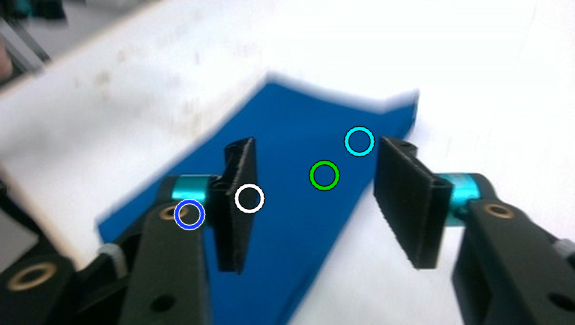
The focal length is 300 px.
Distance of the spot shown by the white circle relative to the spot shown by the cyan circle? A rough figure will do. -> 17 centimetres
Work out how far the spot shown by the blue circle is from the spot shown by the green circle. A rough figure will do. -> 17 centimetres
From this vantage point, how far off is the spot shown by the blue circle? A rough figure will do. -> 7 centimetres
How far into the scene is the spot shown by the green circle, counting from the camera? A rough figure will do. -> 23 centimetres
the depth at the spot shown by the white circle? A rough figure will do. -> 10 centimetres
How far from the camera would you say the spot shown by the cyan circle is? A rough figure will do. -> 24 centimetres
